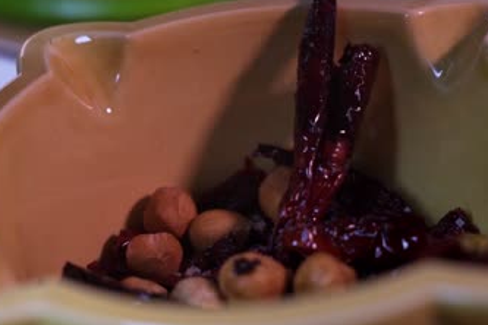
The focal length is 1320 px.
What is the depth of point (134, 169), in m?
0.316
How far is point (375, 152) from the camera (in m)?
0.325
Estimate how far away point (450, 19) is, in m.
0.312
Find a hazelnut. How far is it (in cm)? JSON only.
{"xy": [252, 277], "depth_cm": 27.2}
